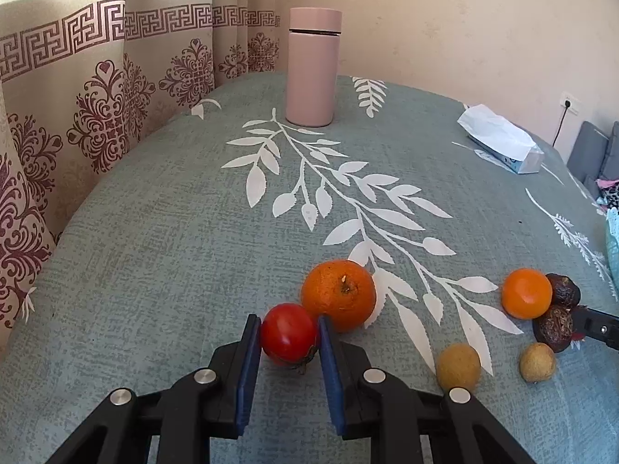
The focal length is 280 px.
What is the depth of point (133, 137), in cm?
35.8
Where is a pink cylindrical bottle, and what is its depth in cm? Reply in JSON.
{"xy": [314, 43], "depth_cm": 26.3}
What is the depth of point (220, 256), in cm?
17.5
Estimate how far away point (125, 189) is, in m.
0.194
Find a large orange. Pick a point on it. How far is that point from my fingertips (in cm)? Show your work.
Where the fingertips would meet: at (288, 324), depth ≈ 13.1 cm
Large orange: at (339, 290), depth ≈ 13.0 cm
Forward = object depth − fingertip depth = 13.0 − 13.1 = -0.1 cm
Right of the fingertips ≈ 2.4 cm
Down from the fingertips ≈ -1.6 cm
Total distance = √(forward² + right² + down²) = √((-0.1)² + 2.4² + (-1.6)²) = 2.9 cm
